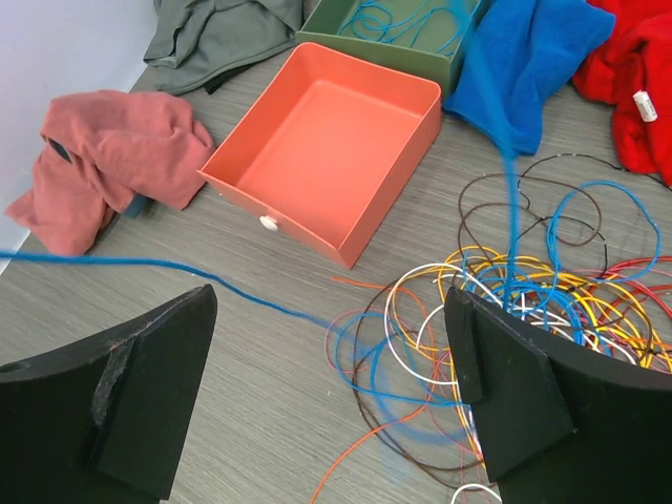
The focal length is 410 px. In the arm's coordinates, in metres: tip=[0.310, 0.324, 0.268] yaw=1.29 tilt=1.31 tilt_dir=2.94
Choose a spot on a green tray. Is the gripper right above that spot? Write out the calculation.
Green tray: pixel (421, 60)
Going straight down, the gripper lands at: (405, 383)
Gap right in the picture ≈ 0.043 m
Gap up in the picture ≈ 0.304 m
Picture right, in the arm's axes = (cos(yaw), sin(yaw)) = (cos(1.29), sin(1.29)) = (0.277, 0.961)
Picture up, in the arm's axes = (-sin(yaw), cos(yaw)) = (-0.961, 0.277)
Move = gap right · picture right + gap up · picture up = 0.043 · (0.277, 0.961) + 0.304 · (-0.961, 0.277) = (-0.280, 0.126) m
New position = tip + move = (0.310, 0.324) + (-0.280, 0.126) = (0.030, 0.450) m
Distance to move = √((-0.280)² + 0.126²) = 0.307 m
Lined up (within 0.02 m)? 0.307 ≥ 0.02, so no
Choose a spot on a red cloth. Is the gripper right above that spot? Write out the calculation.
Red cloth: pixel (137, 142)
Going straight down, the gripper lands at: (405, 383)
Gap right in the picture ≈ -0.272 m
Gap up in the picture ≈ 0.250 m
Picture right, in the arm's axes = (cos(yaw), sin(yaw)) = (cos(1.29), sin(1.29)) = (0.277, 0.961)
Picture up, in the arm's axes = (-sin(yaw), cos(yaw)) = (-0.961, 0.277)
Move = gap right · picture right + gap up · picture up = -0.272 · (0.277, 0.961) + 0.250 · (-0.961, 0.277) = (-0.316, -0.192) m
New position = tip + move = (0.310, 0.324) + (-0.316, -0.192) = (-0.006, 0.132) m
Distance to move = √((-0.316)² + (-0.192)²) = 0.370 m
Lined up (within 0.02 m)? 0.370 ≥ 0.02, so no
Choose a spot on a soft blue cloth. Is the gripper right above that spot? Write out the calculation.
Soft blue cloth: pixel (536, 42)
Going straight down, the gripper lands at: (405, 383)
Gap right in the picture ≈ 0.150 m
Gap up in the picture ≈ 0.301 m
Picture right, in the arm's axes = (cos(yaw), sin(yaw)) = (cos(1.29), sin(1.29)) = (0.277, 0.961)
Picture up, in the arm's axes = (-sin(yaw), cos(yaw)) = (-0.961, 0.277)
Move = gap right · picture right + gap up · picture up = 0.150 · (0.277, 0.961) + 0.301 · (-0.961, 0.277) = (-0.248, 0.228) m
New position = tip + move = (0.310, 0.324) + (-0.248, 0.228) = (0.062, 0.552) m
Distance to move = √((-0.248)² + 0.228²) = 0.337 m
Lined up (within 0.02 m)? 0.337 ≥ 0.02, so no
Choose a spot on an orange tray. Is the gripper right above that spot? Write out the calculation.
Orange tray: pixel (320, 158)
Going straight down, the gripper lands at: (405, 383)
Gap right in the picture ≈ -0.080 m
Gap up in the picture ≈ 0.246 m
Picture right, in the arm's axes = (cos(yaw), sin(yaw)) = (cos(1.29), sin(1.29)) = (0.277, 0.961)
Picture up, in the arm's axes = (-sin(yaw), cos(yaw)) = (-0.961, 0.277)
Move = gap right · picture right + gap up · picture up = -0.080 · (0.277, 0.961) + 0.246 · (-0.961, 0.277) = (-0.259, -0.009) m
New position = tip + move = (0.310, 0.324) + (-0.259, -0.009) = (0.051, 0.315) m
Distance to move = √((-0.259)² + (-0.009)²) = 0.259 m
Lined up (within 0.02 m)? 0.259 ≥ 0.02, so no
